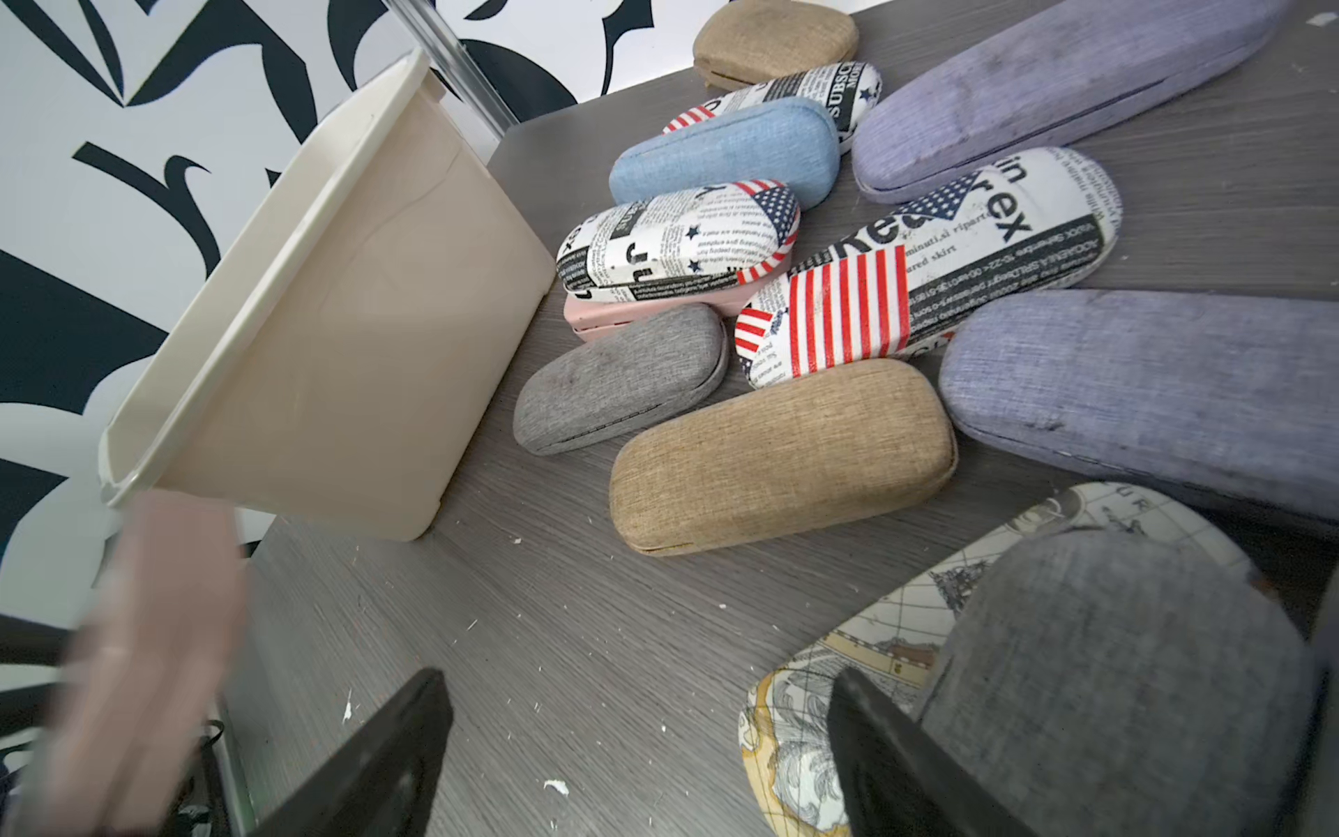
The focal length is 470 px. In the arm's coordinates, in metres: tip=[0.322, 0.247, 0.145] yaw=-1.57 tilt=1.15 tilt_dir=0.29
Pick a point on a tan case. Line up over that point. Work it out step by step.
Tan case: at (783, 458)
Spot straight below the gripper: (793, 721)
Error right in the picture ≈ 0.014 m, ignoring height (the point only appears left of the landing spot because of the viewpoint)
Error up in the picture ≈ 0.088 m
Picture right, in the arm's axes = (cos(yaw), sin(yaw)) = (cos(-1.57), sin(-1.57)) = (0.001, -1.000)
Picture up, in the arm's axes = (-sin(yaw), cos(yaw)) = (1.000, 0.001)
Move = error right × picture right + error up × picture up = 0.014 × (0.001, -1.000) + 0.088 × (1.000, 0.001) = (0.088, -0.014) m
Goal = tip + move = (0.322, 0.247) + (0.088, -0.014) = (0.410, 0.233) m
Length of the move = √(0.088² + (-0.014)²) = 0.089 m
Lined up to begin with (within 0.02 m)? 0.089 ≥ 0.02, so no
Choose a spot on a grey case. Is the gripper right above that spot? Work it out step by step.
Grey case: at (1109, 672)
Spot straight below the gripper: (793, 721)
Error right in the picture ≈ 0.081 m
Error up in the picture ≈ 0.004 m
Picture right, in the arm's axes = (cos(yaw), sin(yaw)) = (cos(-1.57), sin(-1.57)) = (0.001, -1.000)
Picture up, in the arm's axes = (-sin(yaw), cos(yaw)) = (1.000, 0.001)
Move = error right × picture right + error up × picture up = 0.081 × (0.001, -1.000) + 0.004 × (1.000, 0.001) = (0.004, -0.081) m
Goal = tip + move = (0.322, 0.247) + (0.004, -0.081) = (0.326, 0.166) m
Length of the move = √(0.004² + (-0.081)²) = 0.081 m
Lined up (within 0.02 m)? 0.081 ≥ 0.02, so no
